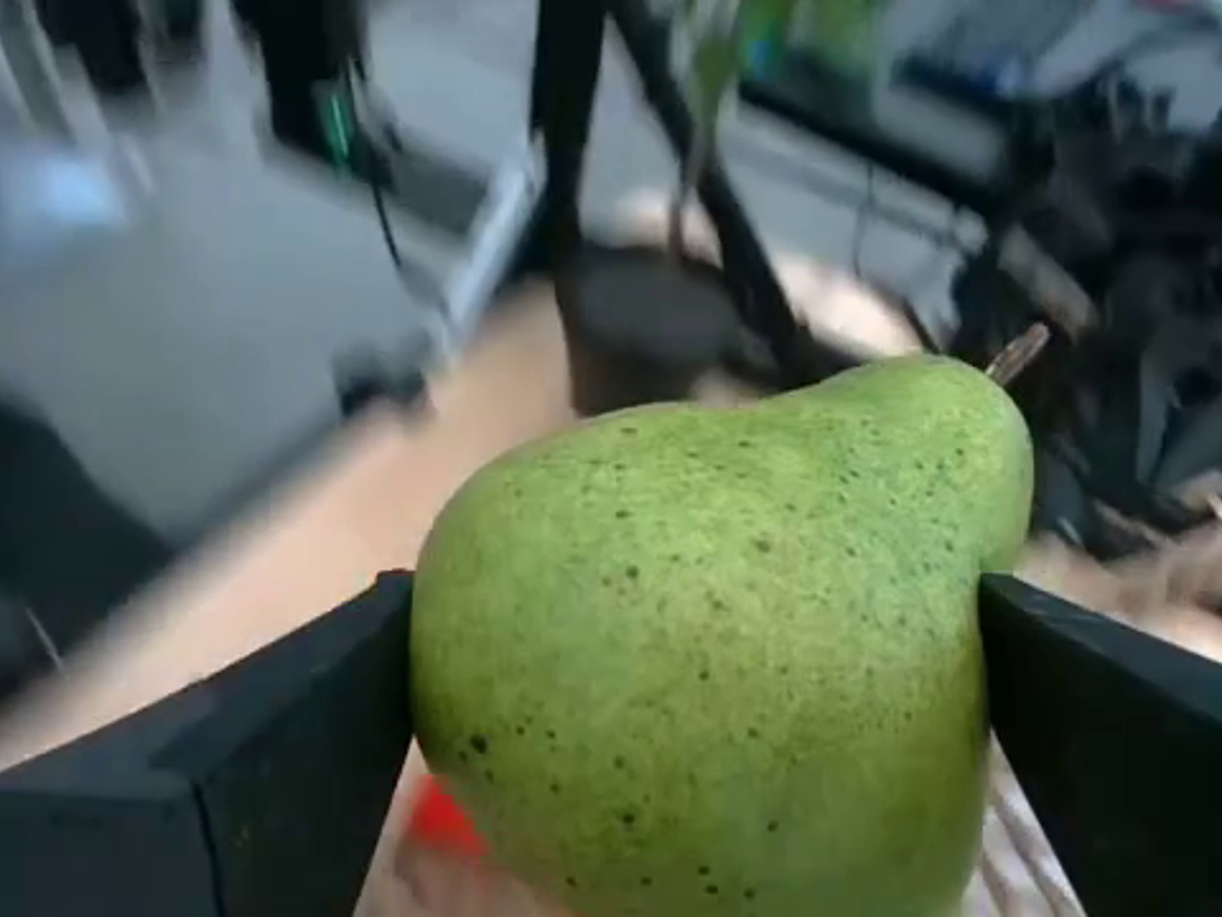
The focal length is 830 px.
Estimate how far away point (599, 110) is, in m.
0.542
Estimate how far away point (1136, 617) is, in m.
0.182
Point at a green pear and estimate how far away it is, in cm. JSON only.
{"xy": [726, 640], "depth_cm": 8.4}
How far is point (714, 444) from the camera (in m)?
0.099
